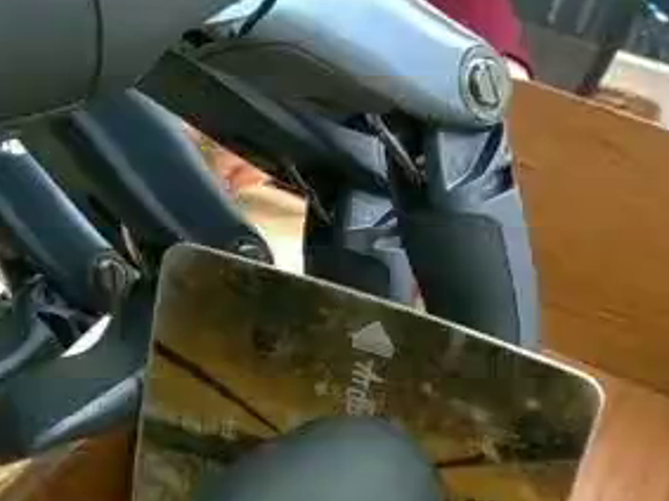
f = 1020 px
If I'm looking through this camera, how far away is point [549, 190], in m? Estimated at 0.244 m.
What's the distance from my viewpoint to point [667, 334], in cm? Depth: 23.9 cm.
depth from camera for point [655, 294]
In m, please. About 0.238 m.
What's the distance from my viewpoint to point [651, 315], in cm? Estimated at 24.0 cm.
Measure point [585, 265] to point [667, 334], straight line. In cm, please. Roughly 2.6 cm.
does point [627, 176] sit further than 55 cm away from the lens Nope
